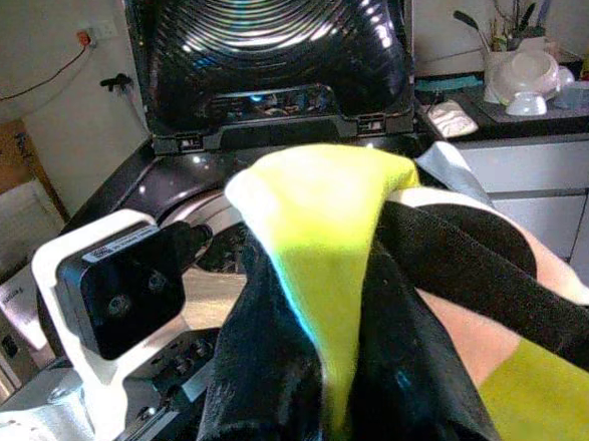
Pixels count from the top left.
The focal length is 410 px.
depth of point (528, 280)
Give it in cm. 9.7 cm.
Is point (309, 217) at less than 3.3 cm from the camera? Nope.
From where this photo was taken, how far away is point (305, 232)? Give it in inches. 2.6 in.
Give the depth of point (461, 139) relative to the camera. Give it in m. 1.096 m.
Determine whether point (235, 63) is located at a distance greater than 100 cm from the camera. Nope.
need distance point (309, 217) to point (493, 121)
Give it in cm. 117.9 cm.
